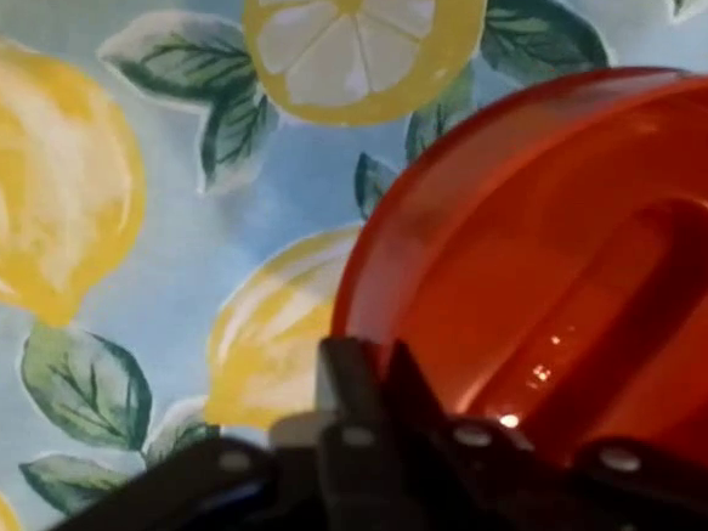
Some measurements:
distance from camera to the lemon-print tablecloth seen at (x=192, y=222) (mm): 284
point (x=191, y=422) range from camera (mm): 299
nearer to lens (point (x=459, y=433) / point (x=44, y=416)): point (x=459, y=433)
depth at point (x=358, y=340) (mm): 167
point (x=115, y=114) camera distance (mm): 270
point (x=35, y=369) depth from viewpoint (mm): 285
